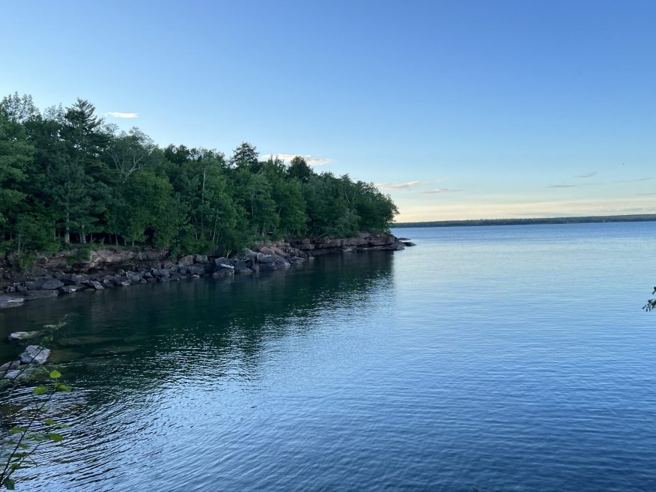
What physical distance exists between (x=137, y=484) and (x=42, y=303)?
4509cm

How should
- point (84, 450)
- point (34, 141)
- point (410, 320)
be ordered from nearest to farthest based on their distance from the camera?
point (84, 450), point (410, 320), point (34, 141)

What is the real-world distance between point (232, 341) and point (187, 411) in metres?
13.6

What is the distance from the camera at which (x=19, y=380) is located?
669 centimetres

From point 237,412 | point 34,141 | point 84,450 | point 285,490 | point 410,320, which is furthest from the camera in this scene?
point 34,141

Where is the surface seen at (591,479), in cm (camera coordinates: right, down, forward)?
(863, 763, 1548)

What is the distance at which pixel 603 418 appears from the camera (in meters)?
19.7

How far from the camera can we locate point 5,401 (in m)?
23.5

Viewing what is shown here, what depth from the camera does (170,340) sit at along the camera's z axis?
36.4m

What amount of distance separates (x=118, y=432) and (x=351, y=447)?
1001cm

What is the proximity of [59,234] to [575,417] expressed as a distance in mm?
73887

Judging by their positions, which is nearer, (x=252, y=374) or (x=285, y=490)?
(x=285, y=490)

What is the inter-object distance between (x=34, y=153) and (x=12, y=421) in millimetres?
56213

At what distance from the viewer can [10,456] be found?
5073mm

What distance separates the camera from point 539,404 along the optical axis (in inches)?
844

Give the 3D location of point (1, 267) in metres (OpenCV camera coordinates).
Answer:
(-43.20, 2.86, 61.98)

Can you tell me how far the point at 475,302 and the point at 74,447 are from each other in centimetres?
3822

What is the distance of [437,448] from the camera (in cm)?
1797

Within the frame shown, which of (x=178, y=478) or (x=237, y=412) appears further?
(x=237, y=412)

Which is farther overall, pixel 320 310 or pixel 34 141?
pixel 34 141

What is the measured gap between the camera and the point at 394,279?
228 ft

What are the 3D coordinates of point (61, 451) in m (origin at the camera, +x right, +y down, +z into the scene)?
(-10.56, 8.17, 18.83)

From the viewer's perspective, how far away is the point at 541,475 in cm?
1582
